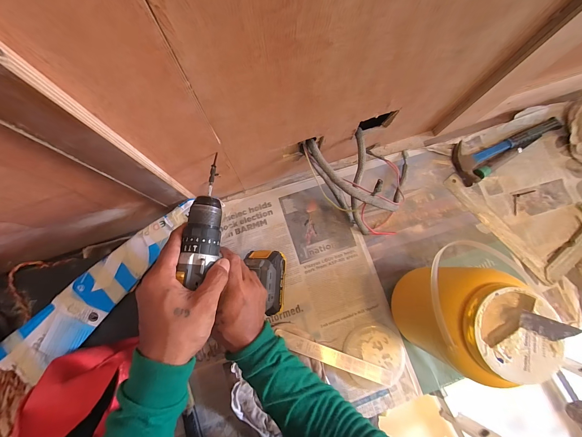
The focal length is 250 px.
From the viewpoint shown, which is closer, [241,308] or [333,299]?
[241,308]

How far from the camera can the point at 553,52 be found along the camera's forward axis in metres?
0.373

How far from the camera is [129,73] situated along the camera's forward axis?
206mm

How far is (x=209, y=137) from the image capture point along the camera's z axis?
0.331 m

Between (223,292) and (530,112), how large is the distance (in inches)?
29.86

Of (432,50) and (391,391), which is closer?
(432,50)

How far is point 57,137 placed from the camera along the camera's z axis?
21.8 cm

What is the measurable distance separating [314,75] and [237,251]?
364 millimetres

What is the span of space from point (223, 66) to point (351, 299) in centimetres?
46.3

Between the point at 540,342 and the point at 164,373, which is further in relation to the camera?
the point at 540,342

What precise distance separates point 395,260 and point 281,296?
26.6 centimetres

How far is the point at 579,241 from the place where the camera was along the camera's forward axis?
1.759 ft

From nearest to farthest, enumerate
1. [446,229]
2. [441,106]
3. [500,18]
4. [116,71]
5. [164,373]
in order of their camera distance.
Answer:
[116,71] < [164,373] < [500,18] < [441,106] < [446,229]

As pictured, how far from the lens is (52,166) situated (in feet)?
0.903

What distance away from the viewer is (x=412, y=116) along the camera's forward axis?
47.8 centimetres

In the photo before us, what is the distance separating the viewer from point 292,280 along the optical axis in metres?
0.527

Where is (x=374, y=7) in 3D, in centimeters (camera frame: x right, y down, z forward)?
(7.4, -18.6, 22.4)

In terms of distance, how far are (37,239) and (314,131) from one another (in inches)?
20.11

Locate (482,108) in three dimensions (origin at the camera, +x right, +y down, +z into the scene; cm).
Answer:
(38.6, -22.2, 50.9)

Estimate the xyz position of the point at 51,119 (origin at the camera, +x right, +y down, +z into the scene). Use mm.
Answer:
(-188, -78, 198)

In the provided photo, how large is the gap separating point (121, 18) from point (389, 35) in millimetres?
240

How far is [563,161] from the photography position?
56.1 cm

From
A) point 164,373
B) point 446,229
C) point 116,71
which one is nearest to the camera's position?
point 116,71
